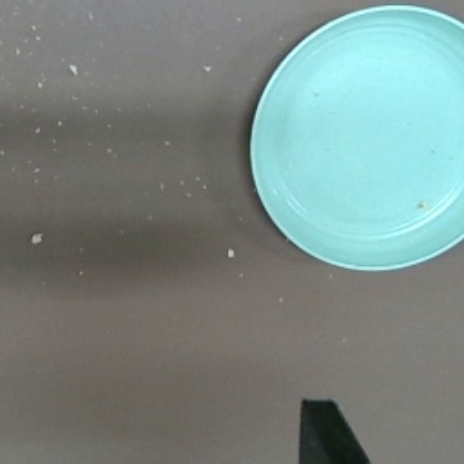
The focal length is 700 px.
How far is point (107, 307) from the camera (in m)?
0.562
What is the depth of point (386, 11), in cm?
49.9
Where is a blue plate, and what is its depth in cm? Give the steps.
Location: (385, 133)
Edges: (345, 17), (425, 258)
Size in the image = √((425 - 345)² + (258 - 17)²) = 254 px
True size ≈ 19.8 cm
Depth = focal length × true size / size in the image = 700 × 19.8 / 254 = 54.6 cm
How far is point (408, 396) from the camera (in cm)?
59.0
